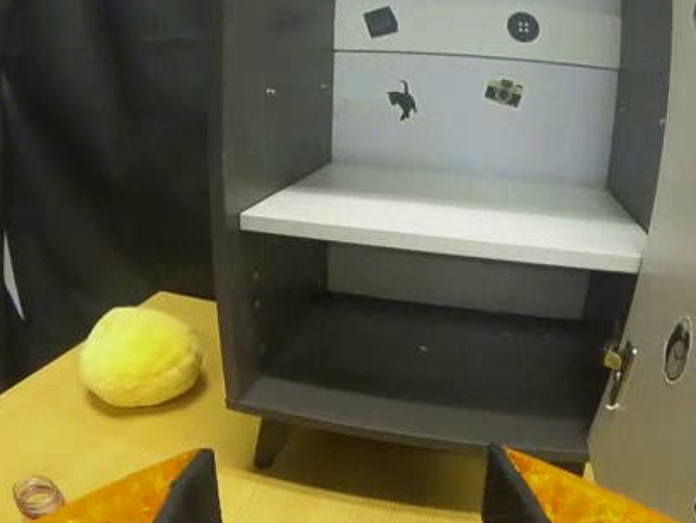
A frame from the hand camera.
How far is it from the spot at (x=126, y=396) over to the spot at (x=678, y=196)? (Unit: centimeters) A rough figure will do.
64 cm
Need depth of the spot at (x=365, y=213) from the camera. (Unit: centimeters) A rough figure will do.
49 cm
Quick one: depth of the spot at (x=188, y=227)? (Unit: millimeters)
804 mm
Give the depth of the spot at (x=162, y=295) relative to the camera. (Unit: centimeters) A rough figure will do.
86 cm
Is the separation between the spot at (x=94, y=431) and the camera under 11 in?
no
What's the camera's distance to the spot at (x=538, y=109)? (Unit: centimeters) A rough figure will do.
63 cm
